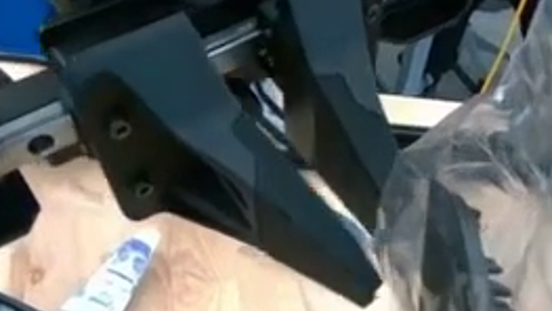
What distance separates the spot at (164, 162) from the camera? From the viewpoint of this photo, the spot at (164, 162) is 175 millimeters away.
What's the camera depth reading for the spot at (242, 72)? The spot at (242, 72) sits 195 millimeters from the camera.
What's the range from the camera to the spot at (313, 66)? In camera coordinates, the spot at (313, 66) has a depth of 166 millimeters.
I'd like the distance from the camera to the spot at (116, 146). The camera sees the spot at (116, 146) at a depth of 166 millimeters.
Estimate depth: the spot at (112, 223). The distance from the camera to the spot at (112, 223) comes out to 540 millimeters.
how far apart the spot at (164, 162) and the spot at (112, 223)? A string stretched from the spot at (164, 162) to the spot at (112, 223) would measure 381 millimeters.
